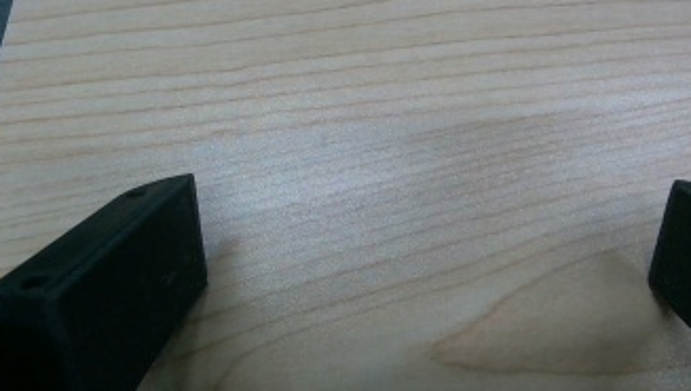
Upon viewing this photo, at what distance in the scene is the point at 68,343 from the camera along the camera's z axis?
57 mm

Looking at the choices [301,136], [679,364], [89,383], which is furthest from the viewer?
[301,136]

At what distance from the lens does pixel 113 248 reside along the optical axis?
0.209 ft

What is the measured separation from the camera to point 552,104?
113 mm

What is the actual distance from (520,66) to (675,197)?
56mm

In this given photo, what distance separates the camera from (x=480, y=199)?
0.105 meters

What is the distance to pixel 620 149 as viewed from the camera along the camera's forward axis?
106mm

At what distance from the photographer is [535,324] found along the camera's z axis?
0.306ft

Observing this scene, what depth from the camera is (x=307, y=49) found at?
0.413 feet

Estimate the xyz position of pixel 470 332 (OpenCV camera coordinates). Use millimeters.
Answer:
(26, 28, 94)

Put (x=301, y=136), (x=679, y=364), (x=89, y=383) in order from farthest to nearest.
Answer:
(x=301, y=136) → (x=679, y=364) → (x=89, y=383)

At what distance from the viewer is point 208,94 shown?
12.3cm

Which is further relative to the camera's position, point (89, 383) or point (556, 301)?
point (556, 301)

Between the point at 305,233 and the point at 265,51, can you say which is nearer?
the point at 305,233

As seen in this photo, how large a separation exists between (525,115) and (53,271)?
0.101 m

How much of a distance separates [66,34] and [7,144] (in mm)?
36

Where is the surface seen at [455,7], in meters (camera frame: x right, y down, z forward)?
(0.032, -0.054, 0.127)

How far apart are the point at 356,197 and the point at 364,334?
31mm

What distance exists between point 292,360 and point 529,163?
70 mm

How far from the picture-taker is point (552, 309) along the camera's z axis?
9.4 centimetres

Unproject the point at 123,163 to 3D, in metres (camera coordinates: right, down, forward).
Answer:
(-0.054, -0.008, 0.117)

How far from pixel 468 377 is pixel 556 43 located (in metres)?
0.090
